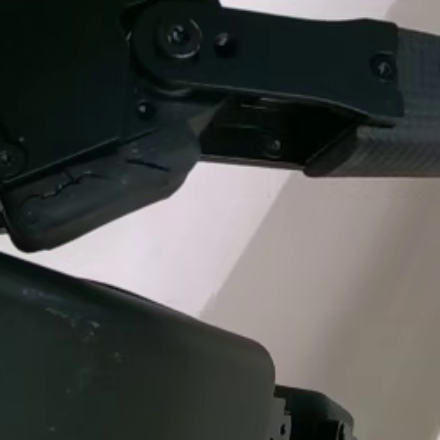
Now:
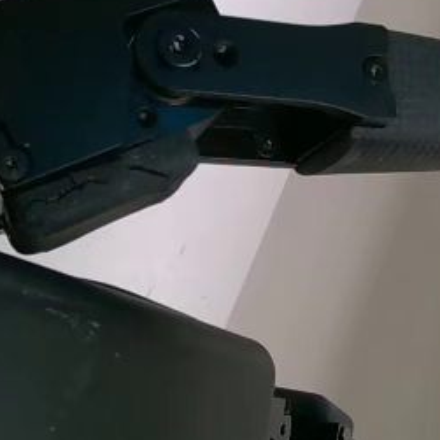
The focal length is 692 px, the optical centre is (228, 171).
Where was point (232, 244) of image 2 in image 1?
[213, 251]
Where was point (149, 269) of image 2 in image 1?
[120, 270]
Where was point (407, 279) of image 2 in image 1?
[388, 310]
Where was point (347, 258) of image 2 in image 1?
[331, 280]
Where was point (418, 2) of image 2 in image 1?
out of view
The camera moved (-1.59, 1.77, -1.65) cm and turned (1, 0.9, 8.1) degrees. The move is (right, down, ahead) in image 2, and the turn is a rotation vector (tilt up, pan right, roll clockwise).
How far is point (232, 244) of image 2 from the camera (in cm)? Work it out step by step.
Same point in image 1: (213, 251)
Lens distortion: small
Without the rotation = (213, 251) rotated by (-1, -0.9, -8.1) degrees = (214, 265)
Disparity in y = 265 − 244 = 21 px
Pixels from centre = 265 − 171 = 94 px
Depth = (focal length × move down − pixels from centre × move ahead) / disparity = (692 × 1.77 − 94 × (-1.65)) / 21 = (1224.84 − (-155.1)) / 21 = 1379.94 / 21 = 65.7 cm
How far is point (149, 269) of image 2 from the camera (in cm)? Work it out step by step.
Same point in image 1: (120, 270)
Lens distortion: small
Without the rotation = (120, 270) rotated by (-1, -0.9, -8.1) degrees = (125, 298)
Disparity in y = 298 − 269 = 29 px
Pixels from centre = 298 − 171 = 127 px
Depth = (focal length × move down − pixels from centre × move ahead) / disparity = (692 × 1.77 − 127 × (-1.65)) / 29 = (1224.84 − (-209.55)) / 29 = 1434.39 / 29 = 49.5 cm
